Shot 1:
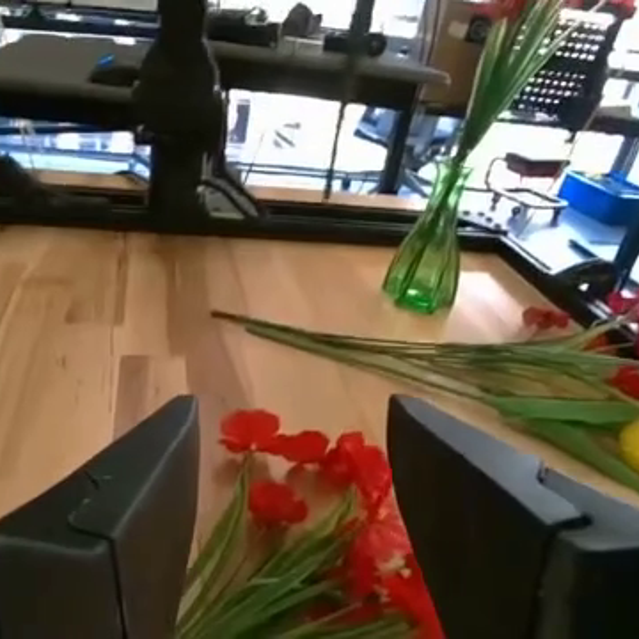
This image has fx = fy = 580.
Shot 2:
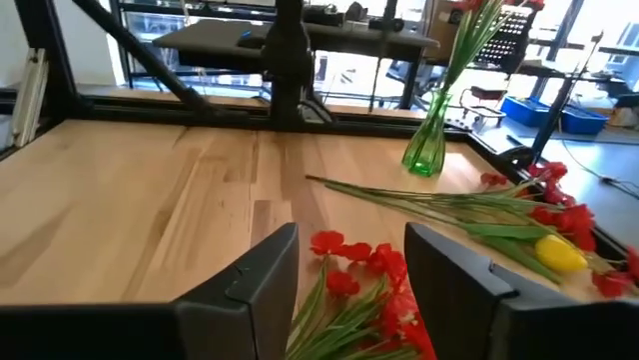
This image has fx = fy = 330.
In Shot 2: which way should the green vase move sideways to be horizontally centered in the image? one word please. Left
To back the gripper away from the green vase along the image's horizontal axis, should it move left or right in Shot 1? Left
